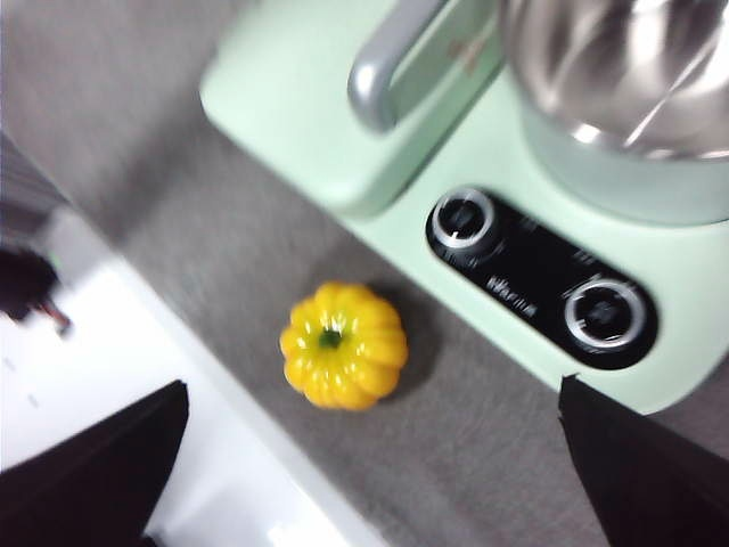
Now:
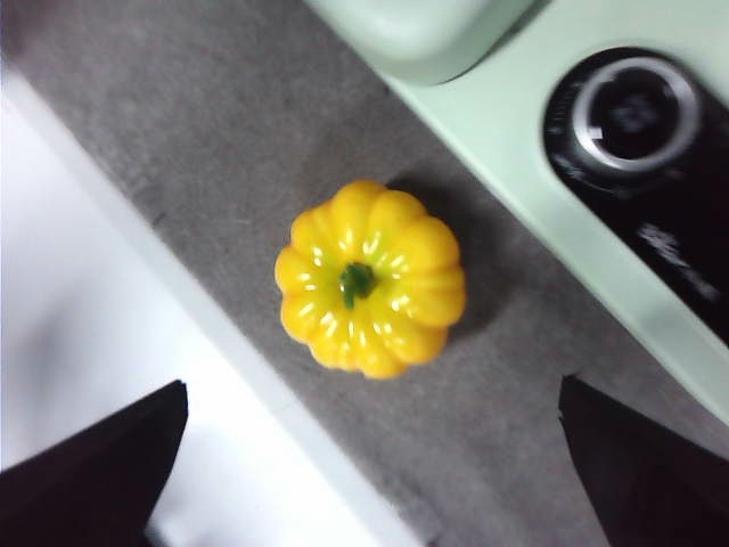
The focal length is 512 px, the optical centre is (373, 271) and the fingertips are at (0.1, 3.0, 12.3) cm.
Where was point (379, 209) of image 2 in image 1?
[342, 293]
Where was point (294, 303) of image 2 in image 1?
[292, 360]
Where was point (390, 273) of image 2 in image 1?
[351, 331]
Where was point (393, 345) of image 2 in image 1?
[358, 380]
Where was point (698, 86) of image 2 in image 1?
[493, 198]
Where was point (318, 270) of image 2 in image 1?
[307, 336]
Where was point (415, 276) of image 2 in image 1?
[366, 328]
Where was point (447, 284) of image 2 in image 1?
[390, 334]
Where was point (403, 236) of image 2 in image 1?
[359, 308]
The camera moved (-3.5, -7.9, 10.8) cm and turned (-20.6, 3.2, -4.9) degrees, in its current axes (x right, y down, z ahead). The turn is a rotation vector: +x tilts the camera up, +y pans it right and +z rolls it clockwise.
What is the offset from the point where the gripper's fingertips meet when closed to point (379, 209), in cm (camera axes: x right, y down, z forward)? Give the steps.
In image 1: (342, 293)
Lens distortion: small
With the camera's turn undone = (342, 293) rotated by (20.6, -3.2, 4.9) degrees = (317, 99)
Parallax in y = 99 − 209 = -110 px
Pixels from centre = 99 − 271 = -172 px
Depth = (focal length × move down − pixels from centre × move ahead) ÷ parallax = (512 × (-7.9) − (-172) × 10.8) ÷ (-110) = (-4044.8 − (-1857.6)) ÷ (-110) = -2187.2 ÷ (-110) = 19.9 cm
Right of the camera = (x − centre x) × depth ÷ focal length = (379 − 373) × 19.9 ÷ 512 = 0.2 cm
Down from the camera = (y − centre y) × depth ÷ focal length = (209 − 271) × 19.9 ÷ 512 = -2.4 cm
From the fingertips = (right, down, depth) − fingertips = (0.2, -2.4, 19.9) − (0.1, 3.0, 12.3) = (0.1, -5.4, 7.6) cm
If I closed now, would that point be between the fingertips? no
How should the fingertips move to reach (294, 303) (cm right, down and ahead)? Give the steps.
In image 1: (292, 360)
Lens distortion: small
With the camera's turn undone = (292, 360) rotated by (20.6, -3.2, 4.9) degrees = (262, 165)
Parallax in y = 165 − 303 = -138 px
Pixels from centre = 165 − 271 = -106 px
Depth = (focal length × move down − pixels from centre × move ahead) ÷ parallax = (512 × (-7.9) − (-106) × 10.8) ÷ (-138) = (-4044.8 − (-1144.8)) ÷ (-138) = -2900 ÷ (-138) = 21.0 cm
Right of the camera = (x − centre x) × depth ÷ focal length = (294 − 373) × 21.0 ÷ 512 = -3.2 cm
Down from the camera = (y − centre y) × depth ÷ focal length = (303 − 271) × 21.0 ÷ 512 = 1.3 cm
From the fingertips = (right, down, depth) − fingertips = (-3.2, 1.3, 21.0) − (0.1, 3.0, 12.3) = (-3.3, -1.7, 8.7) cm
If I closed now, would that point be between the fingertips? no
